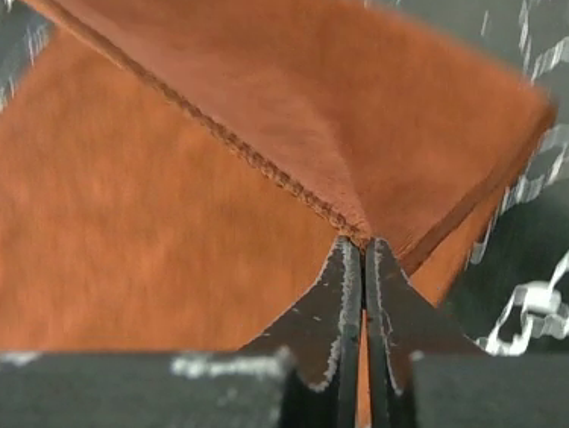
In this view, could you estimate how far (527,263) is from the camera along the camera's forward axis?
0.271m

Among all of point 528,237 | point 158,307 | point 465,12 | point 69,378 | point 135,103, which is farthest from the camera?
point 135,103

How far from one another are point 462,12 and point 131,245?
221 mm

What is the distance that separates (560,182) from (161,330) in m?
0.219

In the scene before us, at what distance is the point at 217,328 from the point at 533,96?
20.0cm

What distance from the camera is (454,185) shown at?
27.2cm

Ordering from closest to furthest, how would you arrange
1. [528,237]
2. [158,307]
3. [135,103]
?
[528,237]
[158,307]
[135,103]

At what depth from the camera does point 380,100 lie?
29.8cm

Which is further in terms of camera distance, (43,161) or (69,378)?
(43,161)

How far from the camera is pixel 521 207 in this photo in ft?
0.904

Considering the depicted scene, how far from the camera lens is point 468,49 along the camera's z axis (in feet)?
0.972

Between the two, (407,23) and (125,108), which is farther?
(125,108)

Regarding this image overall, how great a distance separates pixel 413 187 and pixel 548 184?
2.62 inches

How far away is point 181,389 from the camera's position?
0.035 meters

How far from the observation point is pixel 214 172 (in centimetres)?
33.6

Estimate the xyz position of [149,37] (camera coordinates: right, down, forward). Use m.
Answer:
(-0.074, -0.097, 0.334)

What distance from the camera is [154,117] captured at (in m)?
0.356

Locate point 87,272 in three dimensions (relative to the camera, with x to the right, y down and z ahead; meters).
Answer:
(-0.109, 0.032, 0.354)

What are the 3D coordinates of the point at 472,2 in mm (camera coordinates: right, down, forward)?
(100, -113, 300)

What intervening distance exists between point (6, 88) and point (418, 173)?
0.897 feet

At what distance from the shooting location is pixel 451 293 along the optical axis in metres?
0.281

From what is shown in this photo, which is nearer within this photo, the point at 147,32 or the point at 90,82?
the point at 147,32

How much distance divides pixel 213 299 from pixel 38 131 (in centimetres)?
15.9
